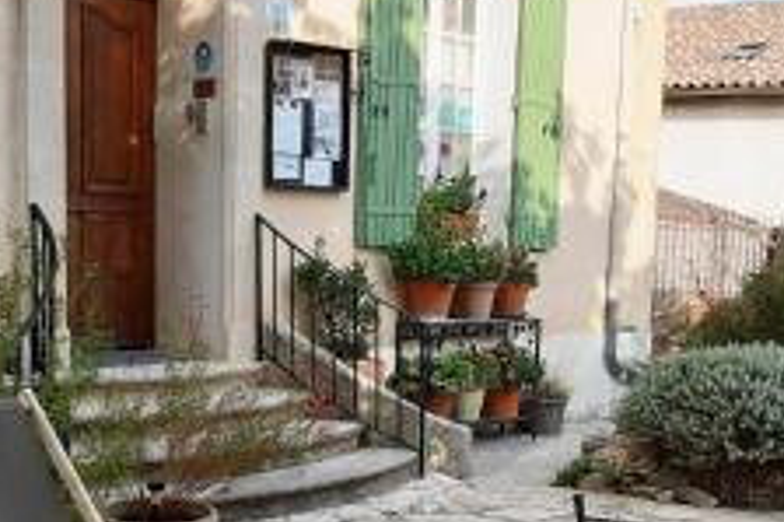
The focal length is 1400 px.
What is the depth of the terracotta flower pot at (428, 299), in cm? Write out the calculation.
Edge pixels: (399, 294), (455, 294)
Actual size: about 35.4 cm
Size in the image = 455 - 399 = 56 px
Depth = focal length * actual size / size in the image = 1400 * 35.4 / 56 = 885.0 cm
